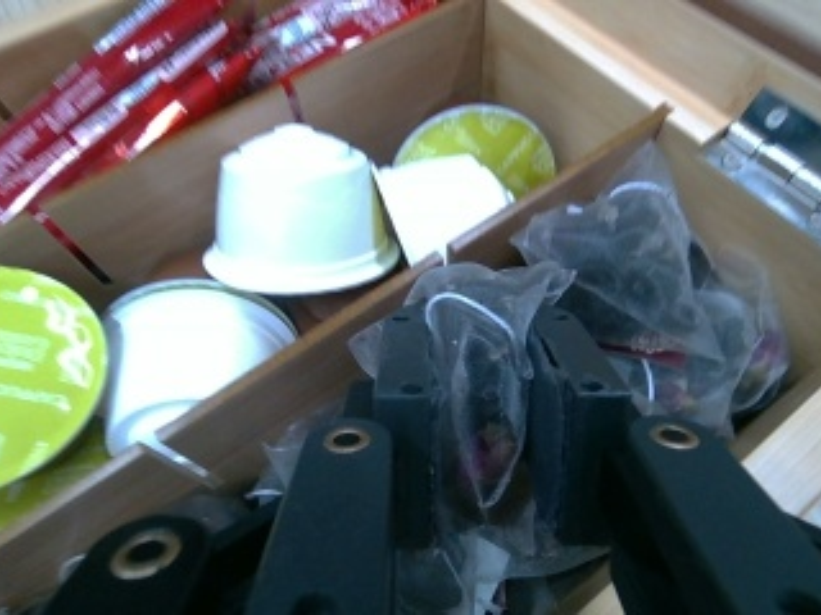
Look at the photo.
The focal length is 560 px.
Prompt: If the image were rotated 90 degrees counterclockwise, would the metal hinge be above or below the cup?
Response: above

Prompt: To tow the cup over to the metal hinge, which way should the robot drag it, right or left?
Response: right

